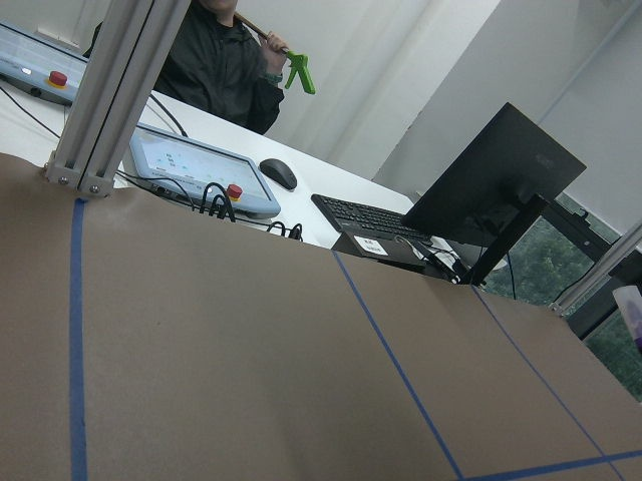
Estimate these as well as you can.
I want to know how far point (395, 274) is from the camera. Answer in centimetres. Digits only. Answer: 85.7
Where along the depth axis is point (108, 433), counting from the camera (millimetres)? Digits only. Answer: 338
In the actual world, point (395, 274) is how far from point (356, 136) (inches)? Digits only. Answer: 70.8
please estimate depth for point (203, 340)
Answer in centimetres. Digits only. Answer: 46.2
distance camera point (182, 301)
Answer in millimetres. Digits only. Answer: 488
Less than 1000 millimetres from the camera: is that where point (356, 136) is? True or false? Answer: false
